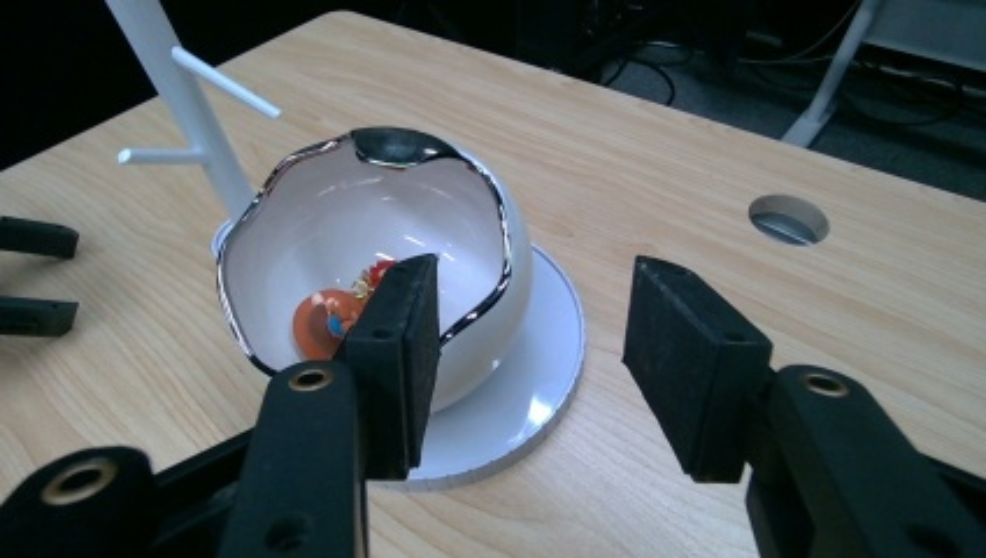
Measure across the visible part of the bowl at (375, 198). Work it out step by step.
Physical span: about 13.7 cm
Opposite edges: (234, 227), (529, 294)
Span in the image = sqrt((529 - 234)^2 + (294 - 227)^2) = 303 px
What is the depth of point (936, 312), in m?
0.282
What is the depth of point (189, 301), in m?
0.318
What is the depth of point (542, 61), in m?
1.396
